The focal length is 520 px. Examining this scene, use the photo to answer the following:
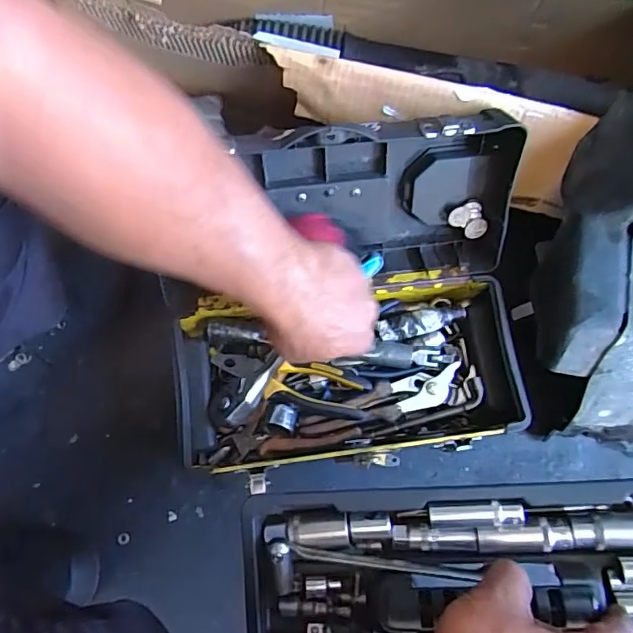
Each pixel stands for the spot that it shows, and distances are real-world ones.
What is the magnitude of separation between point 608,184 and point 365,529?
38.6 cm

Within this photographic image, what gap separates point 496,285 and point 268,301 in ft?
1.033

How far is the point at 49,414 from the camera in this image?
61.7 centimetres

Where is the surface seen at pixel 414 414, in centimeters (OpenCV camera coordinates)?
(11.0, 11.0, 57.7)

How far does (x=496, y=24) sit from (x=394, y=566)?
64.5 centimetres

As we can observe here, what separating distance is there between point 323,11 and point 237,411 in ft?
1.697

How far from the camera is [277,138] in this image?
46.2 centimetres

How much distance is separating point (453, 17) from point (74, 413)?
680mm

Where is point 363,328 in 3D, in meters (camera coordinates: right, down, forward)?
(0.037, 0.009, 0.412)

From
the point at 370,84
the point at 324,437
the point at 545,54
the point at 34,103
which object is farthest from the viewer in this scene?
the point at 545,54

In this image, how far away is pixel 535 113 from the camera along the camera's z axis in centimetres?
49.8

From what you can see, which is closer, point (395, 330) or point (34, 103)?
point (34, 103)

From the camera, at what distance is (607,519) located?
0.355 m

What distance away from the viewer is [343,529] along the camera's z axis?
38.1 cm

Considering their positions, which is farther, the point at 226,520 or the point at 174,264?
the point at 226,520

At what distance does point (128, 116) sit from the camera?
243 millimetres

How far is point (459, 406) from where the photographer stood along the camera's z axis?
1.863 ft

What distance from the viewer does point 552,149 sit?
0.522 meters

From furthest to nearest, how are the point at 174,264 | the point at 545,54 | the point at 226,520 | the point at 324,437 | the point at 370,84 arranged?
1. the point at 545,54
2. the point at 226,520
3. the point at 324,437
4. the point at 370,84
5. the point at 174,264

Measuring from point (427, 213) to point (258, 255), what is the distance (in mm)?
281

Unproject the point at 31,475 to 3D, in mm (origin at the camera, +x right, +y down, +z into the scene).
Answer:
(-335, 186, 607)

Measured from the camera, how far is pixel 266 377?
0.546 meters

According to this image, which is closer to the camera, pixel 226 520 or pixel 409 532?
pixel 409 532
